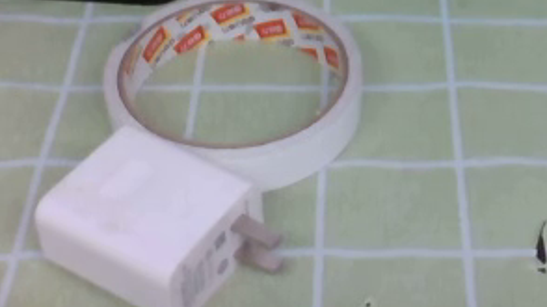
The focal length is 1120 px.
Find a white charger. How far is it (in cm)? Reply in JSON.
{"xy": [147, 222], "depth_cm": 34.6}
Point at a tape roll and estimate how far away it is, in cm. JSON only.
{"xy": [194, 23], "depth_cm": 45.1}
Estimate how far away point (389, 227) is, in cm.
38.5
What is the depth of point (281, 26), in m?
0.454
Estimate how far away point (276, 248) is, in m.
0.366
